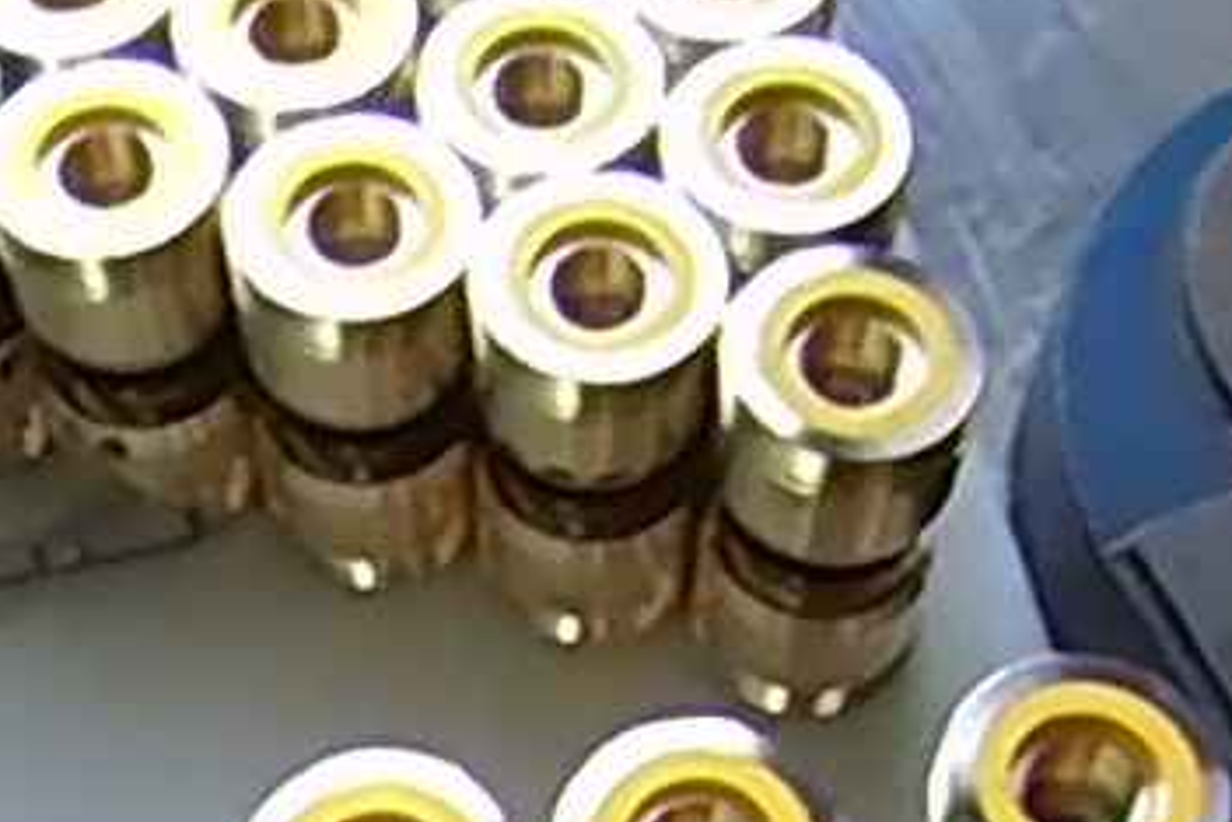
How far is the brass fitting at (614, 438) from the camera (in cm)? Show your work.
Edge pixels: (599, 175), (599, 643)
Real size ≈ 8.2 cm
Size in pixels = 643 - 175 = 468 px
Focal length ≈ 2560 px
Distance from the camera = focal length · real size / size in pixels = 2560 · 8.2 / 468 = 44.9 cm
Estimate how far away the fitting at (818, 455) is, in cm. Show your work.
Edge pixels: (864, 252), (809, 717)
Real size ≈ 8.1 cm
Size in pixels = √((864 - 809)² + (717 - 252)²) = 468 px
Distance from the camera = focal length · real size / size in pixels = 2560 · 8.1 / 468 = 44.3 cm
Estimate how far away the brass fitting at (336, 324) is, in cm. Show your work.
Edge pixels: (358, 115), (358, 593)
Real size ≈ 8.5 cm
Size in pixels = 593 - 115 = 478 px
Distance from the camera = focal length · real size / size in pixels = 2560 · 8.5 / 478 = 45.5 cm
